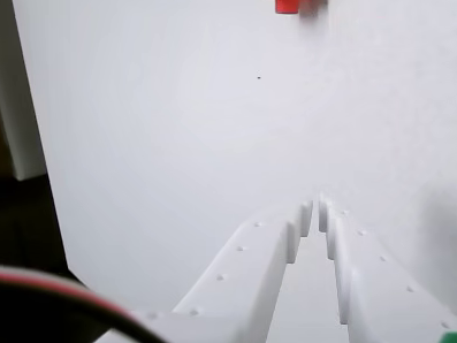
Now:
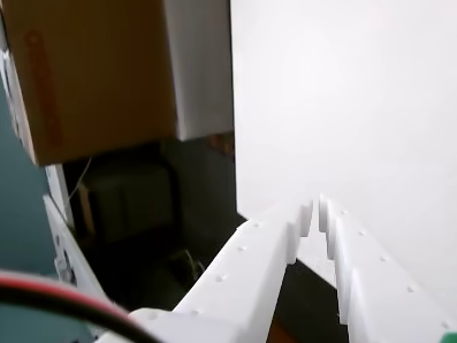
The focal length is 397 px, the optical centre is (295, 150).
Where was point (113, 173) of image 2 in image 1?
[4, 206]
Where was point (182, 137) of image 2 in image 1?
[19, 177]
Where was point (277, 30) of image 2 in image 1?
[61, 52]
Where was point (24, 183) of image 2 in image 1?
out of view
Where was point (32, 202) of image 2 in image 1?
out of view
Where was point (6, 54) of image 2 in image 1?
out of view
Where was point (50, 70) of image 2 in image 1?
out of view
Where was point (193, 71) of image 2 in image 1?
[26, 98]
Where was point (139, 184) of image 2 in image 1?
[37, 217]
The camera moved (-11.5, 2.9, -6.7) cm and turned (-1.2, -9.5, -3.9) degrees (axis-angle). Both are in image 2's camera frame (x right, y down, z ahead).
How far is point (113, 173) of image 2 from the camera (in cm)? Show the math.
Match in image 1: (4, 206)
Lens distortion: small
With the camera's turn undone = (4, 206) rotated by (1.2, 9.5, 3.9) degrees = (93, 177)
Shift in x = 93 − 113 = -20 px
Pixels from centre = 93 − 295 = -202 px
Depth = (focal length × move right − pixels from centre × move ahead) ÷ shift = (397 × (-11.5) − (-202) × (-6.7)) ÷ (-20) = (-4565.5 − 1353.4) ÷ (-20) = -5918.9 ÷ (-20) = 295.9 cm
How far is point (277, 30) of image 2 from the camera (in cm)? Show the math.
Match in image 1: (61, 52)
Lens distortion: small
With the camera's turn undone = (61, 52) rotated by (1.2, 9.5, 3.9) degrees = (148, 38)
Shift in x = 148 − 277 = -129 px
Pixels from centre = 148 − 295 = -147 px
Depth = (focal length × move right − pixels from centre × move ahead) ÷ shift = (397 × (-11.5) − (-147) × (-6.7)) ÷ (-129) = (-4565.5 − 984.9) ÷ (-129) = -5550.4 ÷ (-129) = 43.0 cm
